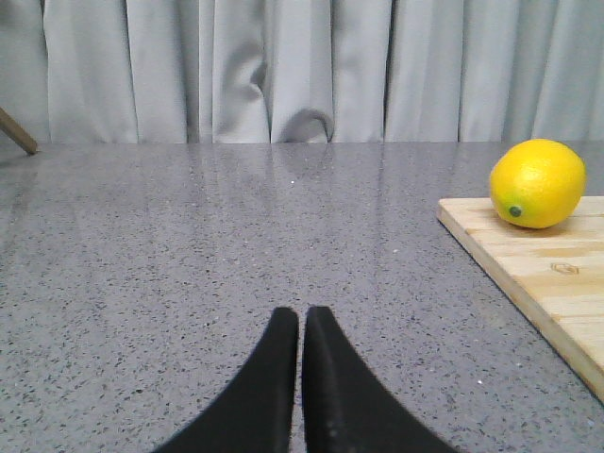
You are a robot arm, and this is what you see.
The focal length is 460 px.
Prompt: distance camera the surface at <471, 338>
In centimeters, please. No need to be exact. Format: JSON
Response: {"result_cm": 27}

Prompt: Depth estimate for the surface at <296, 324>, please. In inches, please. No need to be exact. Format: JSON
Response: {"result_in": 4}

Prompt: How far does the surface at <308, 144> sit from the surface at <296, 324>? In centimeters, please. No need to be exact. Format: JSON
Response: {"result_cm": 63}

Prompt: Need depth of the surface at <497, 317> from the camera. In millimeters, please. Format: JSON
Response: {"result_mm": 290}

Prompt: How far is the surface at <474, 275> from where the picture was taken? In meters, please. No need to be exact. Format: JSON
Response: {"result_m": 0.34}

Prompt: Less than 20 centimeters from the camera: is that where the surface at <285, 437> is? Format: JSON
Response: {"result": true}

